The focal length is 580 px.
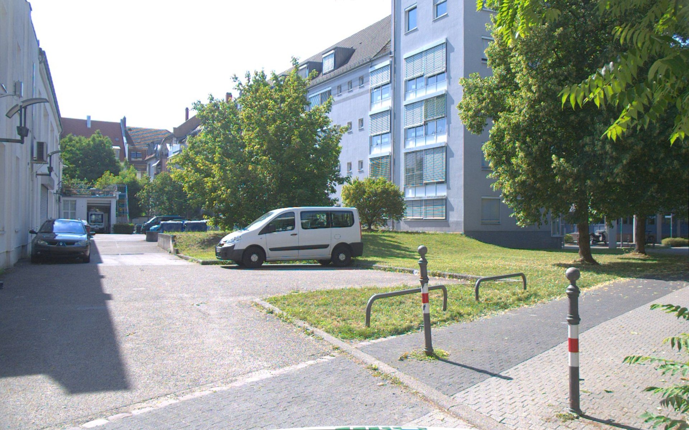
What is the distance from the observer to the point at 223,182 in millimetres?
26137

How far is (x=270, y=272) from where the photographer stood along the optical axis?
54.8 feet

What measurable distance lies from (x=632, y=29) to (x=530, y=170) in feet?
46.6

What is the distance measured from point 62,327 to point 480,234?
29.3 metres

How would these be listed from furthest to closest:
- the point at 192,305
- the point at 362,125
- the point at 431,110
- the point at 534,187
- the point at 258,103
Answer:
the point at 362,125
the point at 431,110
the point at 258,103
the point at 534,187
the point at 192,305

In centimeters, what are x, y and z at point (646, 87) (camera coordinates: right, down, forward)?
(194, -78, 379)

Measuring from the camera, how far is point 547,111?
1731cm

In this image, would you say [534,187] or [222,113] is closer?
[534,187]

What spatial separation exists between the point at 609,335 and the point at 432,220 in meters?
29.7

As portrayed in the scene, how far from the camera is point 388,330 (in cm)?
712

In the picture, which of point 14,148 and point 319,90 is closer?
point 14,148

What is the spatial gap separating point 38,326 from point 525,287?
8.37 meters

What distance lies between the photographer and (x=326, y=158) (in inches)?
1017

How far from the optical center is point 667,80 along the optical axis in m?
3.74

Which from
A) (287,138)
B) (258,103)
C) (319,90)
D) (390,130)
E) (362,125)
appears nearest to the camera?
(287,138)

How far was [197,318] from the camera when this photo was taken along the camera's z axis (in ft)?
27.1

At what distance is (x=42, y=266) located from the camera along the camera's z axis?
18.0 meters

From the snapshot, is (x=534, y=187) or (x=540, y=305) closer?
(x=540, y=305)

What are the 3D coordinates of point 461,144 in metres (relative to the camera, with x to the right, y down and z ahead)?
(6.59, -3.79, 34.36)

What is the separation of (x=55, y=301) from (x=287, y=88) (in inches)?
807

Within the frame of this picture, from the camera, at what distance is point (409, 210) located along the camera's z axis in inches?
1524

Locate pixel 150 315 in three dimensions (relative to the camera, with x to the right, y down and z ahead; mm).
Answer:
(-2923, 1447, 8464)

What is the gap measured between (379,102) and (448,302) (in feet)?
112
